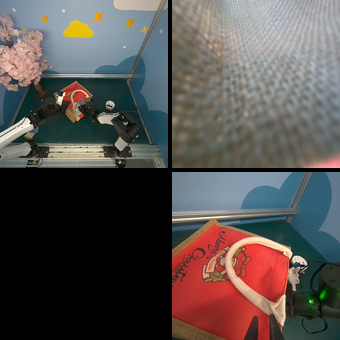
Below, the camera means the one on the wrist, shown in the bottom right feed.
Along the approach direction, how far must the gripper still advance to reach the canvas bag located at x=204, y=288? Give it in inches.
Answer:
2.8 inches
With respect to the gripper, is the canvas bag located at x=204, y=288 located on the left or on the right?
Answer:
Left
